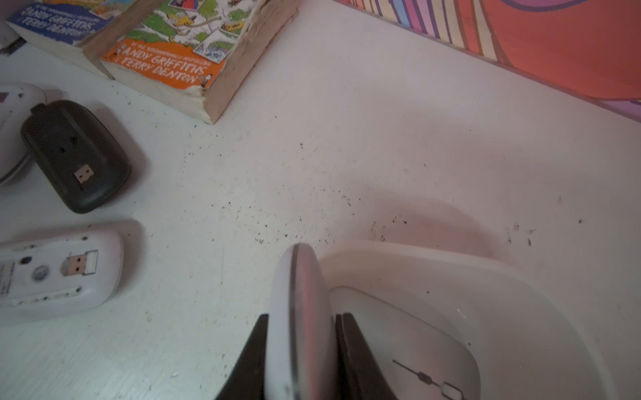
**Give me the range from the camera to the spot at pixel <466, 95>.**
It's roughly 9.8 inches from the lens.

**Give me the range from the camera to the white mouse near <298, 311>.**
It's roughly 2.6 inches from the lens.

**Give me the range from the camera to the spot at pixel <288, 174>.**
It's roughly 8.2 inches from the lens.

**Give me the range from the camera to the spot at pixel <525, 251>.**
It's roughly 7.4 inches from the lens.

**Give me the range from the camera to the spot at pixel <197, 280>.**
It's roughly 6.9 inches from the lens.

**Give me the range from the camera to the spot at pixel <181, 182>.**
It's roughly 8.0 inches from the lens.

